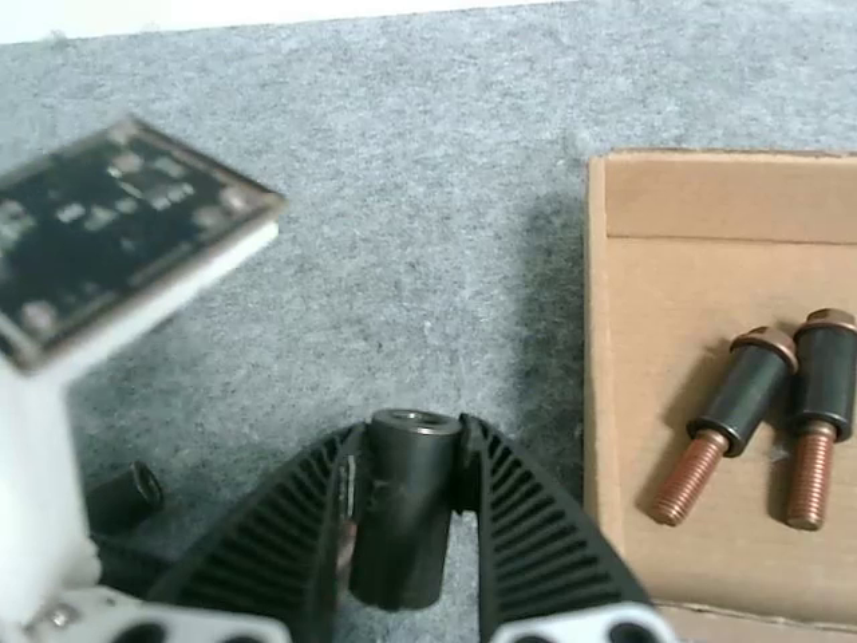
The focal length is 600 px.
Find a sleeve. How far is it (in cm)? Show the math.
Position in the image: (403, 524)
Opposite edges: (393, 609), (416, 410)
Apparent size = √((416 − 393)² + (609 − 410)²) = 200 px
Physical size ≈ 3.9 cm
Depth = focal length × physical size ÷ apparent size = 600 × 3.9 ÷ 200 = 11.7 cm
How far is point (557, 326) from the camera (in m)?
0.22
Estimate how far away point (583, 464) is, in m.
0.19
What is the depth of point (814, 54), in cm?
31.9
